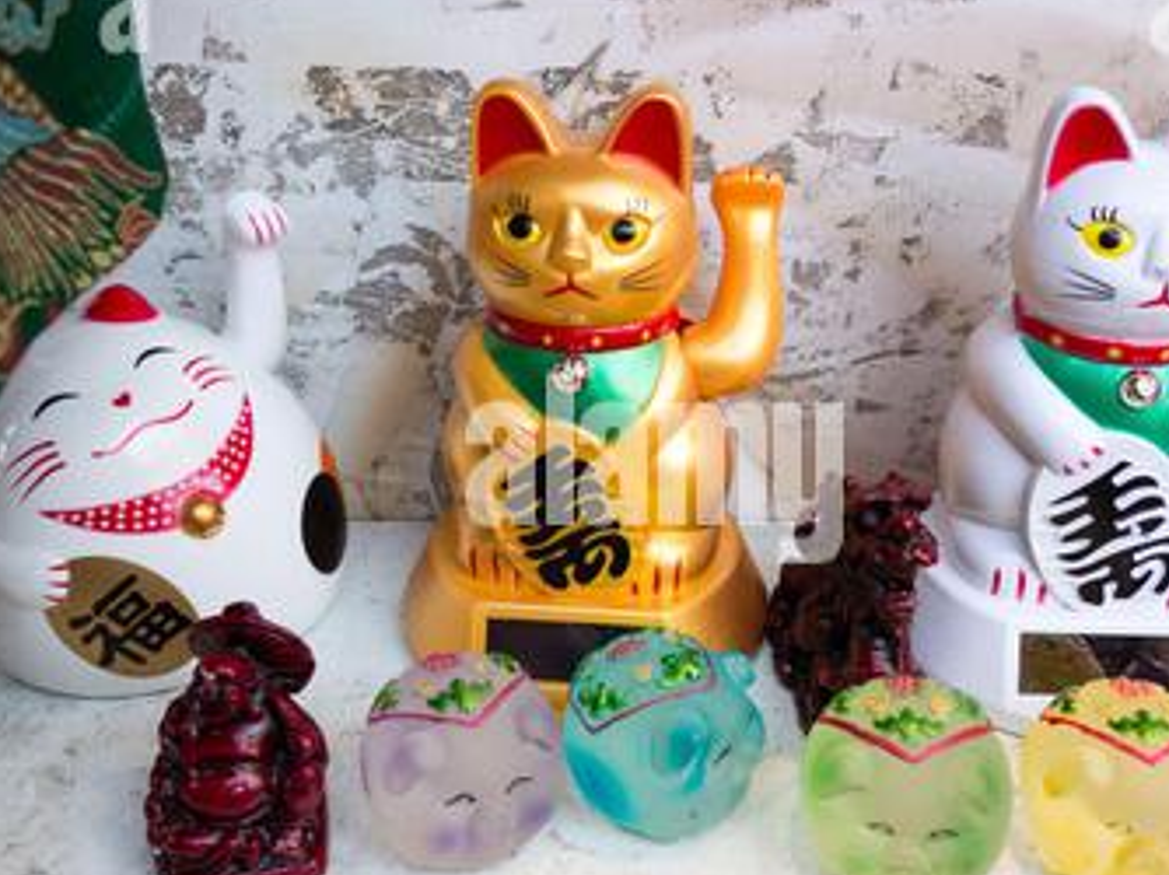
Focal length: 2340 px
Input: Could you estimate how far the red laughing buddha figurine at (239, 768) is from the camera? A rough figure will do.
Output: 45 cm.
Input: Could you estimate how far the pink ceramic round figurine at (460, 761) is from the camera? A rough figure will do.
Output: 45 cm.
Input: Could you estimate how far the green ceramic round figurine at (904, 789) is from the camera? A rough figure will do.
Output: 44 cm.
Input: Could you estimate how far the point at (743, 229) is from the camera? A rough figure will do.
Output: 51 cm.
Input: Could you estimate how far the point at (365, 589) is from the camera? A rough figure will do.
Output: 56 cm.
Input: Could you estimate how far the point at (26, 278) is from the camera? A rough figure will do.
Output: 40 cm.
